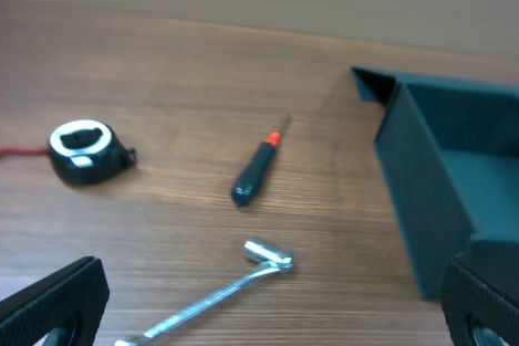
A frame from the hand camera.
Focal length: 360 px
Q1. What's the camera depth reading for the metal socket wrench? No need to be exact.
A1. About 253 millimeters

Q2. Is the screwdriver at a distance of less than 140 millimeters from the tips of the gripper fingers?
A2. Nope

